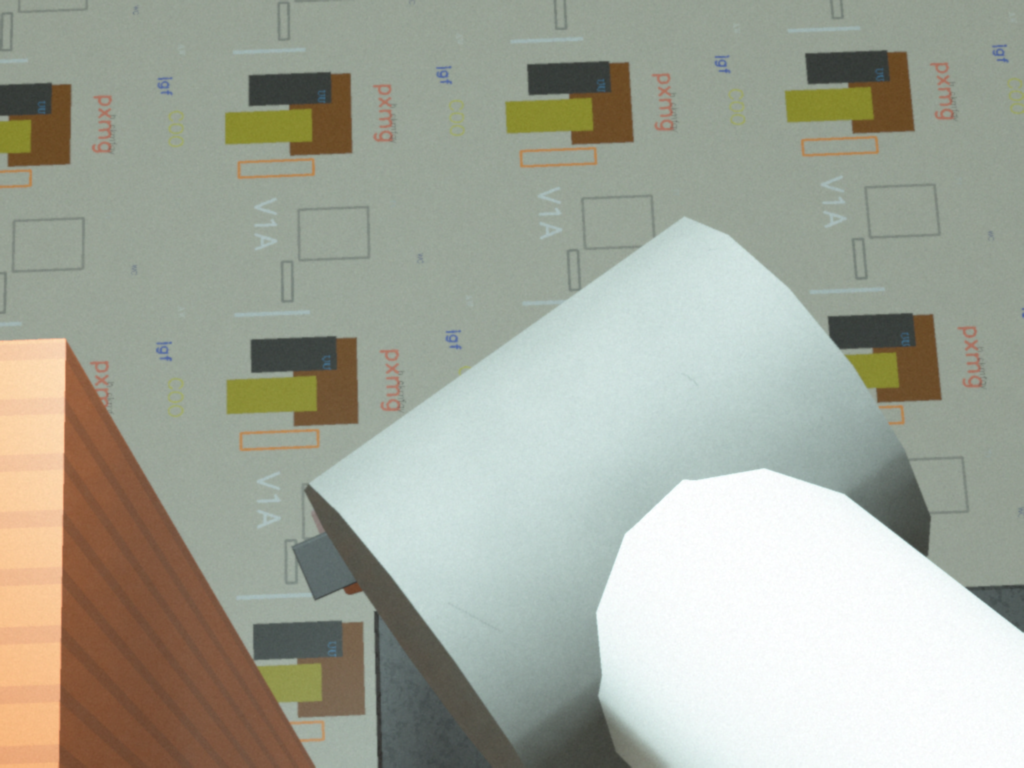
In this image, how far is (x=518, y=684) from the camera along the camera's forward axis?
45.0 centimetres

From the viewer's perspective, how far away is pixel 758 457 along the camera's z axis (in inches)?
18.09

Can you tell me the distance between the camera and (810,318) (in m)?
0.466

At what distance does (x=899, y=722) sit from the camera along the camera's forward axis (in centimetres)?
40.8

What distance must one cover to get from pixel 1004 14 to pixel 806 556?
5.169 ft

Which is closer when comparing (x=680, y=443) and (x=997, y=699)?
(x=997, y=699)

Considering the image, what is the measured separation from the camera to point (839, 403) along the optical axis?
46.3cm

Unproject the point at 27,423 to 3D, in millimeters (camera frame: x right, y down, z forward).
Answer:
(-122, 10, 587)

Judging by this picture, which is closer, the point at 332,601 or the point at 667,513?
the point at 667,513

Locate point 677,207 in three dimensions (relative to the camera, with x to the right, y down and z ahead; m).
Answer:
(0.133, -0.142, 1.886)

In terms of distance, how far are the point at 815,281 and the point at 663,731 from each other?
1449 mm

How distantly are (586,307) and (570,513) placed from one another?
5.2cm

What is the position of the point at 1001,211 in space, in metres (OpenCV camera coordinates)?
(0.394, -0.139, 1.884)

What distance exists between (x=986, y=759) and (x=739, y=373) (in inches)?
3.90

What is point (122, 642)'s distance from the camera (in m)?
0.664

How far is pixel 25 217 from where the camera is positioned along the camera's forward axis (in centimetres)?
188.5

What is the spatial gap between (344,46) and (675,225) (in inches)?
57.60

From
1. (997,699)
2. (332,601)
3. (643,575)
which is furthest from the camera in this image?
(332,601)

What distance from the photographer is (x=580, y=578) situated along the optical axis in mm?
452

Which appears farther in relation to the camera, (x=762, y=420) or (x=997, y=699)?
(x=762, y=420)

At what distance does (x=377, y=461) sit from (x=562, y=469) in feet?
0.134

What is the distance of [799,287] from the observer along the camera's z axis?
6.120 feet

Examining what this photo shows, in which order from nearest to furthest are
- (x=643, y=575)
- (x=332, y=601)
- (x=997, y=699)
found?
(x=997, y=699), (x=643, y=575), (x=332, y=601)
